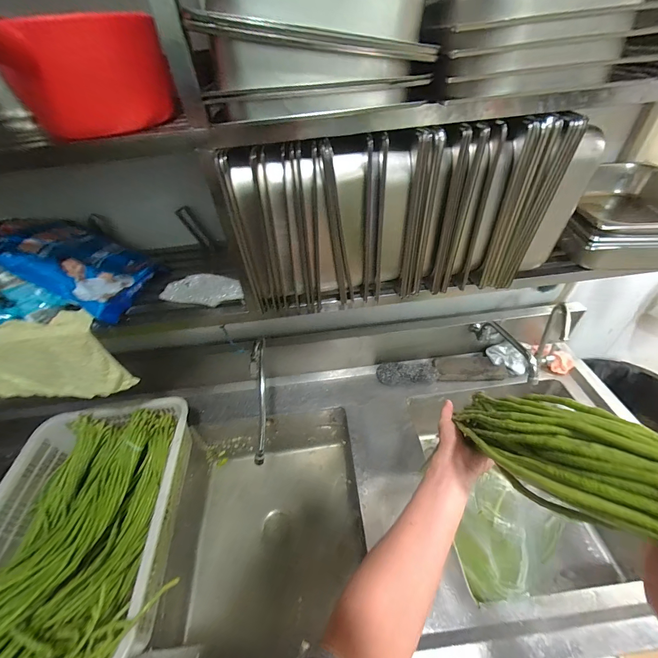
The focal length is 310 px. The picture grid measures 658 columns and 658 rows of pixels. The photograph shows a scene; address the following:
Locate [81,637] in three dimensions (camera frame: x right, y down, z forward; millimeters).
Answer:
(-400, 498, 499)

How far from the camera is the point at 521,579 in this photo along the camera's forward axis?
577 millimetres

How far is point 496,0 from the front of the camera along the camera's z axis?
34.2 centimetres

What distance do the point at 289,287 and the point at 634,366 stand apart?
54.92 inches

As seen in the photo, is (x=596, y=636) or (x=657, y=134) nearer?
(x=596, y=636)

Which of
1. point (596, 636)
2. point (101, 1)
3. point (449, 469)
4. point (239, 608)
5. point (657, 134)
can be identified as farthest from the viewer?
point (239, 608)

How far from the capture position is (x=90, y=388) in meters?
0.62

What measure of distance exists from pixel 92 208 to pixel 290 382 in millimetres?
654

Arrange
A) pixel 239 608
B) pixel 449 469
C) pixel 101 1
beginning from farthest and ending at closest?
pixel 239 608 > pixel 101 1 > pixel 449 469

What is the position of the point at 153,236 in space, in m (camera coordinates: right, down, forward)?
(-0.486, -0.257, 0.857)

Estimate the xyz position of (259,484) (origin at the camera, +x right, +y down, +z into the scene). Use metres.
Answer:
(-0.223, 0.499, 0.988)

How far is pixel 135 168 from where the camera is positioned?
2.256ft

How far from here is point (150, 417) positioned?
0.75 meters

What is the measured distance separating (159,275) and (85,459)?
19.09 inches

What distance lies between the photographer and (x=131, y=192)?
0.72 metres

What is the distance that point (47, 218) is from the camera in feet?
1.72

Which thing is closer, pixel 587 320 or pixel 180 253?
pixel 180 253

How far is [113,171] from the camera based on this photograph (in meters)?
0.65

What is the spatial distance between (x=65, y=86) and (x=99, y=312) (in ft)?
1.06

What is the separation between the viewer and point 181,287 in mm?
605

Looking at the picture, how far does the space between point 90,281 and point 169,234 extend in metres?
0.39

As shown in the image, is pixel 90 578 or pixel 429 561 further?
pixel 90 578

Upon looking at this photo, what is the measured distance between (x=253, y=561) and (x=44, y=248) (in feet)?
2.90
